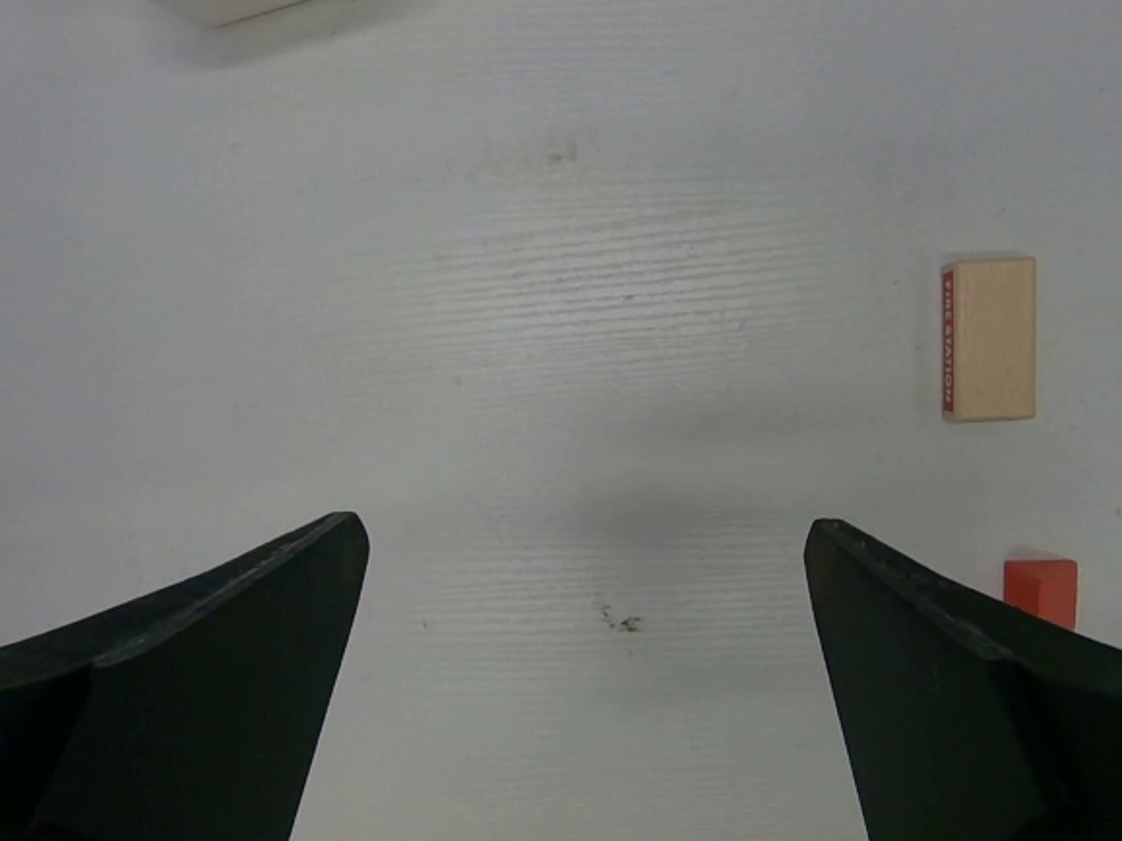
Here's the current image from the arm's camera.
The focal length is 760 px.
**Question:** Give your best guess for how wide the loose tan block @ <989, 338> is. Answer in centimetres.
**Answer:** 3.2 cm

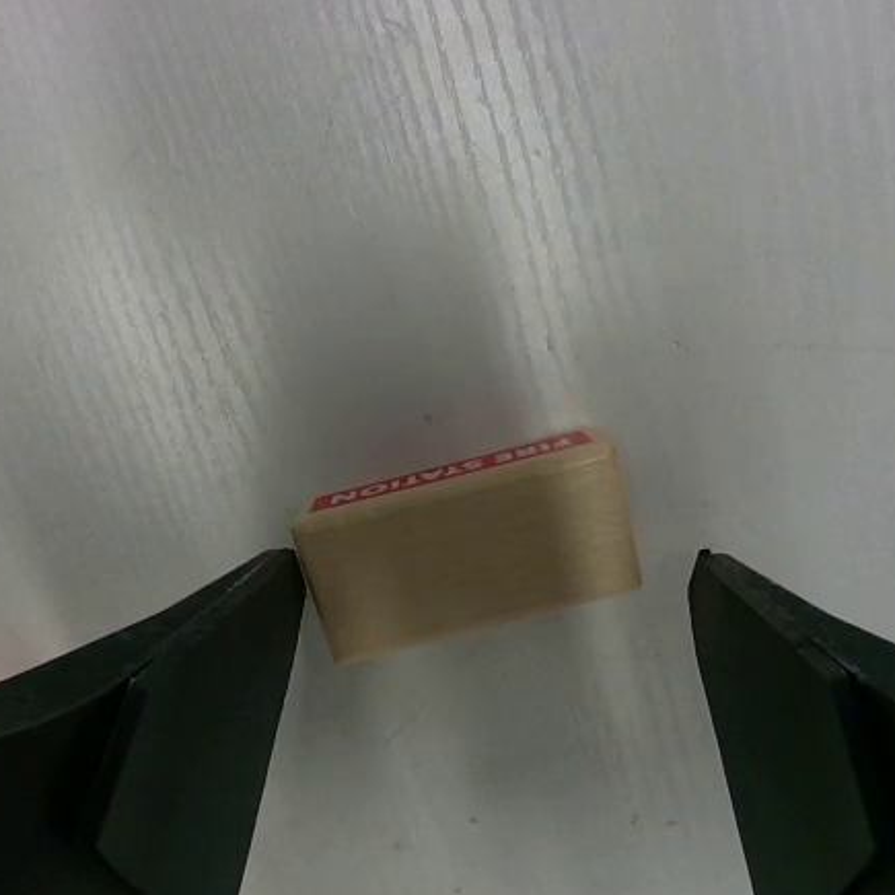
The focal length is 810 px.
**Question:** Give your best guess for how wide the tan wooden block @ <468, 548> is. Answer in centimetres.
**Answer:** 2.9 cm

